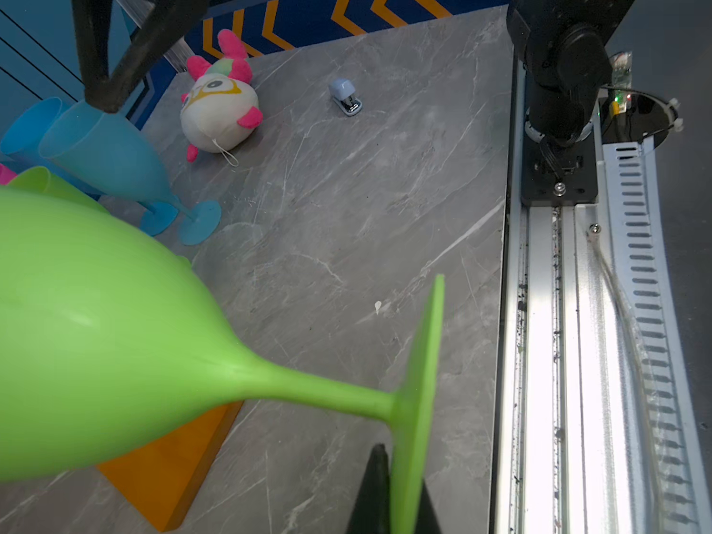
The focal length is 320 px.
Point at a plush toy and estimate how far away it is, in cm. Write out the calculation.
Location: (219, 114)
Edges: (182, 101), (250, 85)
Size in pixels = sqrt((250 - 182)^2 + (101 - 85)^2) = 70 px
True size: about 10.1 cm
Distance = focal length * true size / size in pixels = 320 * 10.1 / 70 = 46.2 cm
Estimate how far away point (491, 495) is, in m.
0.249
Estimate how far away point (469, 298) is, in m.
0.315
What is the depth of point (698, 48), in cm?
35.7
